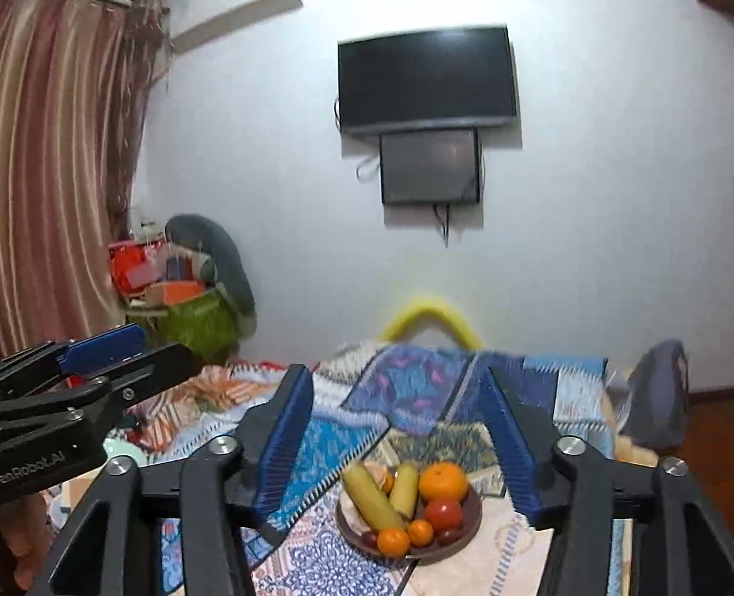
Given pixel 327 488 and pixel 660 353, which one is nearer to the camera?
pixel 327 488

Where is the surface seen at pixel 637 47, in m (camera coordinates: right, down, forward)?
(1.130, -1.064, 0.980)

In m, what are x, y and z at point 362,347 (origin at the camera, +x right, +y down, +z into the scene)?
(-0.012, 0.123, 0.907)

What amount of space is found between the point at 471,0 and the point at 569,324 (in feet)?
4.859

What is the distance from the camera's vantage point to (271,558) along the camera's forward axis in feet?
1.228

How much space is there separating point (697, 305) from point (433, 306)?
1262 mm

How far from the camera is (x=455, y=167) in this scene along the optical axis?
132.8cm

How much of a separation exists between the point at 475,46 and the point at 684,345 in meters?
1.613

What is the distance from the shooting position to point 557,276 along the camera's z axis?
1.376m

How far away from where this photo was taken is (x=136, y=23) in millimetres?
1385

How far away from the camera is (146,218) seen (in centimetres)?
188.5

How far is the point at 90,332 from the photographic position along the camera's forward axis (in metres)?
1.462

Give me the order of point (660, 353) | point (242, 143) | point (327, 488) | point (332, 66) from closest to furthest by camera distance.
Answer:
1. point (327, 488)
2. point (660, 353)
3. point (332, 66)
4. point (242, 143)

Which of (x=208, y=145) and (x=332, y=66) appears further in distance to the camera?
(x=208, y=145)

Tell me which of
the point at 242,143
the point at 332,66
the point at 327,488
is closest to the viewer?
the point at 327,488

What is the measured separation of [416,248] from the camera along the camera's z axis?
5.053 feet

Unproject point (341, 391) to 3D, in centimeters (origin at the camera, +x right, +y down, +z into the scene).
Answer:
(-5.4, 19.4, 75.9)

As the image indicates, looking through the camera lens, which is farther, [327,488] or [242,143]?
[242,143]

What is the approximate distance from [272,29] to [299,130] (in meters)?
0.616

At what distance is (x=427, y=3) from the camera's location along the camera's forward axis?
1.225 meters

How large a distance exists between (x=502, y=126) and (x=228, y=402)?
4.612ft

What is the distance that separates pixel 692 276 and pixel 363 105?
1626mm

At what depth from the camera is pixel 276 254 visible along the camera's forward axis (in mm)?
1754
